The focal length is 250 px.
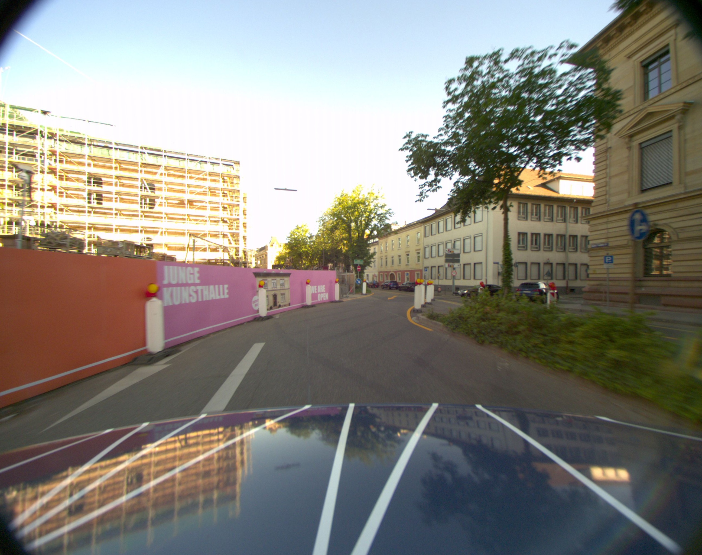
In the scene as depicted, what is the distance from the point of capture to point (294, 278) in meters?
12.5

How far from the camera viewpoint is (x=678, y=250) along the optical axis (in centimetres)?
1192

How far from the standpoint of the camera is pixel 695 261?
11.4m

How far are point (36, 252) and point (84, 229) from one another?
29004 mm

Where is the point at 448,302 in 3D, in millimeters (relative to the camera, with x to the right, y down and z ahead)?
(7411, 1666, 18989)

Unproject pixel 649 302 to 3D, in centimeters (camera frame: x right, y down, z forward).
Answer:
(1561, 115, 1293)

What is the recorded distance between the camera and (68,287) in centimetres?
373

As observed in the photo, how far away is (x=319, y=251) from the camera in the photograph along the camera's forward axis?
141 ft

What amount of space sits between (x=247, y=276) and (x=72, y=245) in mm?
8481

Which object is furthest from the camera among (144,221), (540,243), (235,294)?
(144,221)

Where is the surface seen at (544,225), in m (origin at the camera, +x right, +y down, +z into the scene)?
(22.60, -6.39, 28.98)

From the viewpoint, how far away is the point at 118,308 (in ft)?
14.7

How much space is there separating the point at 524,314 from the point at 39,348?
833 centimetres

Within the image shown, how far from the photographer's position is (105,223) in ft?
97.5

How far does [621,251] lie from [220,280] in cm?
2055

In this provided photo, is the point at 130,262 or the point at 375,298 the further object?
the point at 375,298

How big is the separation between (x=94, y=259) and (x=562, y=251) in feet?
136

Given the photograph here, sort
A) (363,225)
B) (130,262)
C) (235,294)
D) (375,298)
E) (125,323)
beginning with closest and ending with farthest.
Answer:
(125,323) → (235,294) → (130,262) → (375,298) → (363,225)

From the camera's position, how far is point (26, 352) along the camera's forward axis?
325 cm

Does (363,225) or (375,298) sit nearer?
(375,298)

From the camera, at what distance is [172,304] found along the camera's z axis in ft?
18.9

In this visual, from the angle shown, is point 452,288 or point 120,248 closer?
point 120,248

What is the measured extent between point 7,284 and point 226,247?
99.0 ft
